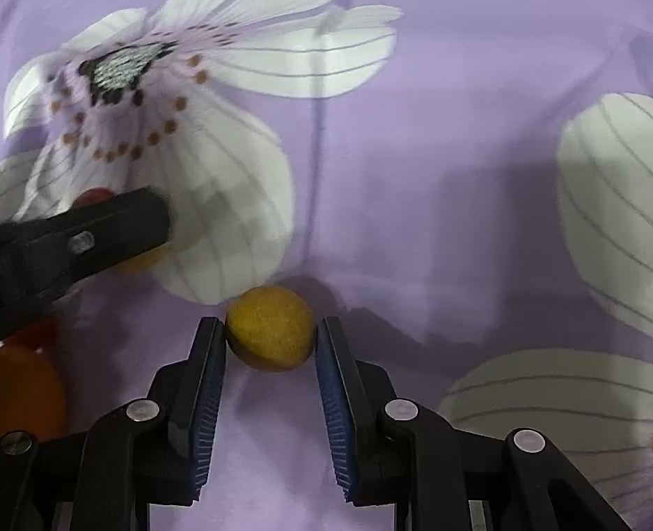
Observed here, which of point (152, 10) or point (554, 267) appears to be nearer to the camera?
point (554, 267)

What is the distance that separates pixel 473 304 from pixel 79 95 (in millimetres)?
193

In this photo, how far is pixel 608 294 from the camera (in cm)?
10.6

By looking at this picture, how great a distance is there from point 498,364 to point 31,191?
210 mm

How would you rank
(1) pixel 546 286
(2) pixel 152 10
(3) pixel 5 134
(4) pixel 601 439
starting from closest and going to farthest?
(4) pixel 601 439 < (1) pixel 546 286 < (3) pixel 5 134 < (2) pixel 152 10

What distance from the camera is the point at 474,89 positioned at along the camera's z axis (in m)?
0.134

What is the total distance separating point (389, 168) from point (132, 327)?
0.112m

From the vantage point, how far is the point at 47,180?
0.174 meters

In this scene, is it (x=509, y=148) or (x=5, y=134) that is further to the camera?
(x=5, y=134)

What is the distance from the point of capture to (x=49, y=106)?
171mm

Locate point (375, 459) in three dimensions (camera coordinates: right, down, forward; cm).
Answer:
(1.0, 3.6, 7.5)

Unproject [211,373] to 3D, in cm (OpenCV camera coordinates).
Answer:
(-2.6, 2.5, 9.5)

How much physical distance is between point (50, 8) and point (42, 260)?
0.330m

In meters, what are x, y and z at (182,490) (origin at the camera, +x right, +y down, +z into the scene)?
(-0.024, 0.041, 0.067)

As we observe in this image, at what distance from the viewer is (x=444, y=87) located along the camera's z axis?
13.7 centimetres

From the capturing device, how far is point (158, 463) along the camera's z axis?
69 millimetres

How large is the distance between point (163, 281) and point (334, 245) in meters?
0.066

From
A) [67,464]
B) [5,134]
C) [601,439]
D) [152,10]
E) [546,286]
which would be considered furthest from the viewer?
[152,10]

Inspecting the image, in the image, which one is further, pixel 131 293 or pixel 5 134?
pixel 5 134

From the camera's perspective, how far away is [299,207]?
0.503 ft

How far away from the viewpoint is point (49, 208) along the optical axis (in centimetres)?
17.3

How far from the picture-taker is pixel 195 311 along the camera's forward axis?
15.0 centimetres

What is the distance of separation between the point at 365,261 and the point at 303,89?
6.7 cm
